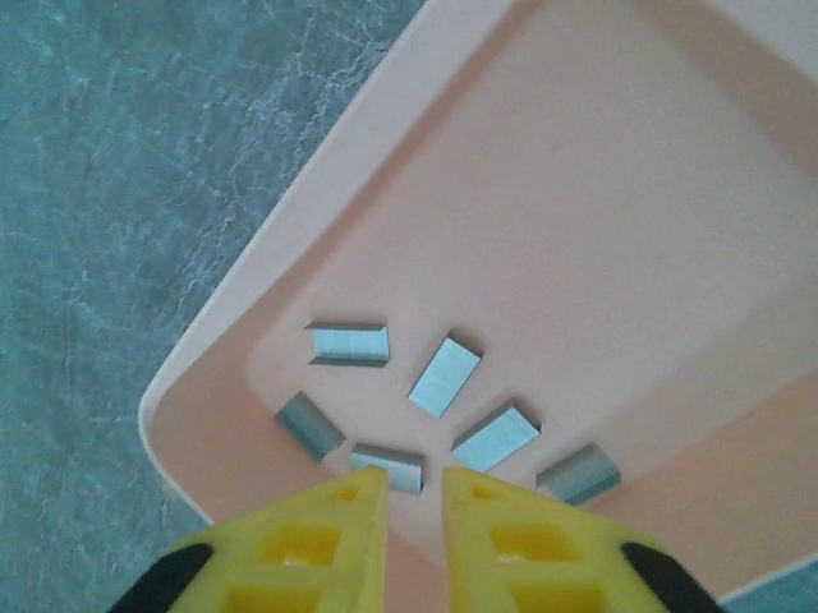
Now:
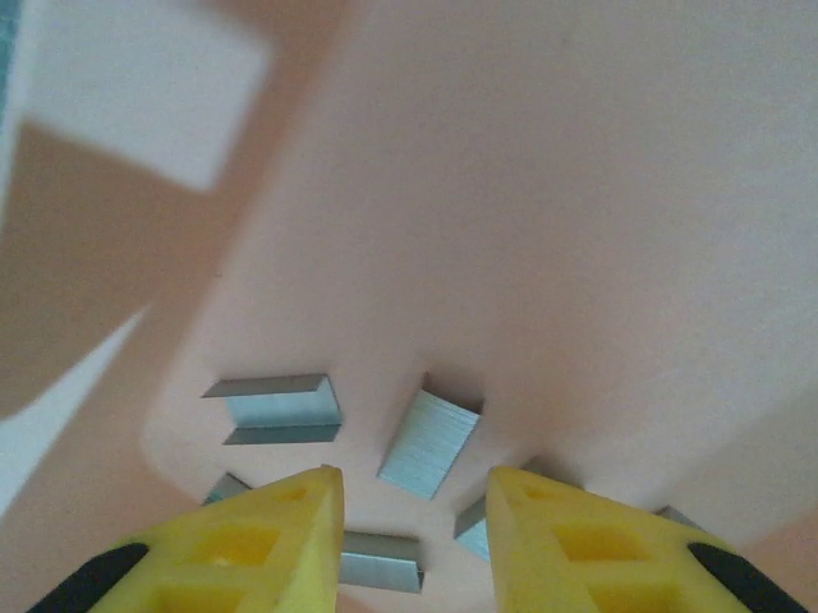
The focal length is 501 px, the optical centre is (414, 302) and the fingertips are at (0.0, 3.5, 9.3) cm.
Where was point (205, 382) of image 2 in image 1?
[302, 322]
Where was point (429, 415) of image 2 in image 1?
[449, 356]
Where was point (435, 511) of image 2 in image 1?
[440, 431]
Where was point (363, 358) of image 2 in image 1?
[412, 315]
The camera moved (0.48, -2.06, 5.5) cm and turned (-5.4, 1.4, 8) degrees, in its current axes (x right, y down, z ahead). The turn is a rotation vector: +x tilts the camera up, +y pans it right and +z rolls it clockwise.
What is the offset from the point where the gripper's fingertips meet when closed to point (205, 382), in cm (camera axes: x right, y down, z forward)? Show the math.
Match in image 1: (302, 322)
Lens distortion: small
Without the rotation = (302, 322) rotated by (5.4, -1.4, -8) degrees = (290, 291)
Disparity in y = 291 - 382 = -91 px
Pixels from centre = 291 - 302 = -11 px
Depth = (focal length * move down - pixels from centre * move ahead) / disparity = (501 * (-2.06) - (-11) * 5.5) / (-91) = (-1032.06 - (-60.5)) / (-91) = -971.56 / (-91) = 10.7 cm
Right of the camera = (x - centre x) * depth / focal length = (205 - 414) * 10.7 / 501 = -4.5 cm
Down from the camera = (y - centre y) * depth / focal length = (382 - 302) * 10.7 / 501 = 1.7 cm
From the fingertips = (right, down, depth) - fingertips = (-4.5, 1.7, 10.7) - (0.0, 3.5, 9.3) = (-4.5, -1.8, 1.4) cm
Between the fingers? no
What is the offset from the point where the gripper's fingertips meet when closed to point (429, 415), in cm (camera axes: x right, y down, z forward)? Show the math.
Match in image 1: (449, 356)
Lens distortion: small
Without the rotation = (449, 356) rotated by (5.4, -1.4, -8) degrees = (440, 304)
Disparity in y = 304 - 415 = -111 px
Pixels from centre = 304 - 302 = 2 px
Depth = (focal length * move down - pixels from centre * move ahead) / disparity = (501 * (-2.06) - 2 * 5.5) / (-111) = (-1032.06 - 11) / (-111) = -1043.06 / (-111) = 9.4 cm
Right of the camera = (x - centre x) * depth / focal length = (429 - 414) * 9.4 / 501 = 0.3 cm
Down from the camera = (y - centre y) * depth / focal length = (415 - 302) * 9.4 / 501 = 2.1 cm
From the fingertips = (right, down, depth) - fingertips = (0.3, 2.1, 9.4) - (0.0, 3.5, 9.3) = (0.3, -1.4, 0.1) cm
Between the fingers? maybe
